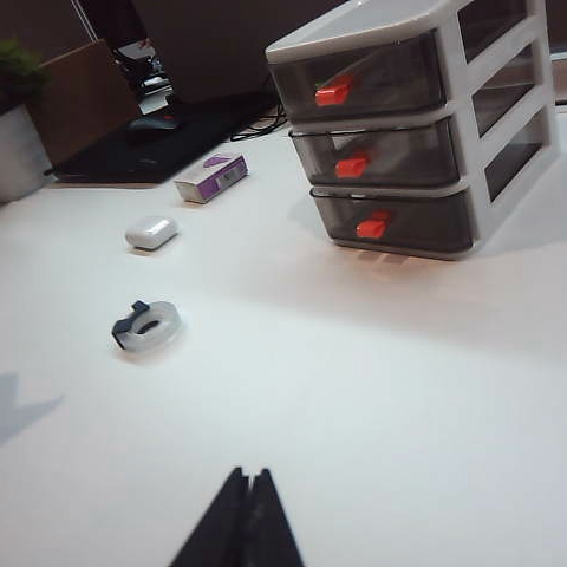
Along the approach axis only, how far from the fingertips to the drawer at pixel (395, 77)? approximately 10.7 in
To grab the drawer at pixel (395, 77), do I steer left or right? right
